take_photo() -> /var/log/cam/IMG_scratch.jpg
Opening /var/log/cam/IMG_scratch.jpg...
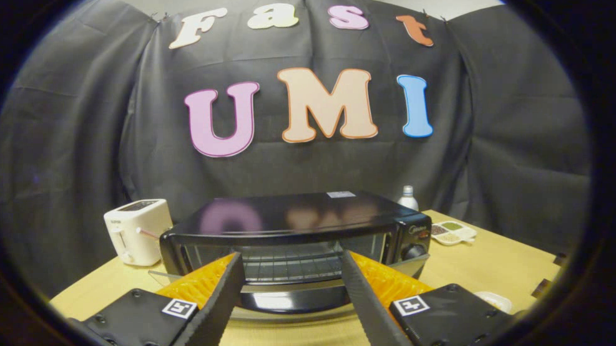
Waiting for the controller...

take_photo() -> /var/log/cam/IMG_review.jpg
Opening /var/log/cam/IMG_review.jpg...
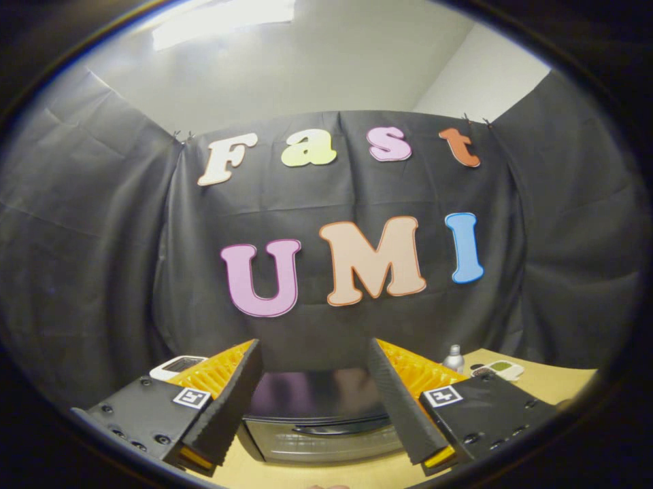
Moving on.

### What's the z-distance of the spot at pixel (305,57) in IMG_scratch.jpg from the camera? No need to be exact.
69 cm

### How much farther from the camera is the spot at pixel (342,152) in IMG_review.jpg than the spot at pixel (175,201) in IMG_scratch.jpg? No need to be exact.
22 cm

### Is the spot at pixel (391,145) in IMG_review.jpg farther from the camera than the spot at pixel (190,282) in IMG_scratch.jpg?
Yes

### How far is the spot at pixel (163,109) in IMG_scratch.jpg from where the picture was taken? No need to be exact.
65 cm

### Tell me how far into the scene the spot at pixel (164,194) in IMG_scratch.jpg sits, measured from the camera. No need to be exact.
68 cm

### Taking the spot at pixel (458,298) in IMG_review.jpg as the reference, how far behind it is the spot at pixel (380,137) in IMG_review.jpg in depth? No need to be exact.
18 cm

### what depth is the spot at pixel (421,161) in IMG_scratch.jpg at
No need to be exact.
78 cm

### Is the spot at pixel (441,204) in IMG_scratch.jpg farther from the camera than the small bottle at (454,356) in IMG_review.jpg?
Yes

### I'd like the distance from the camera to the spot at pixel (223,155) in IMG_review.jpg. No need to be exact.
94 cm

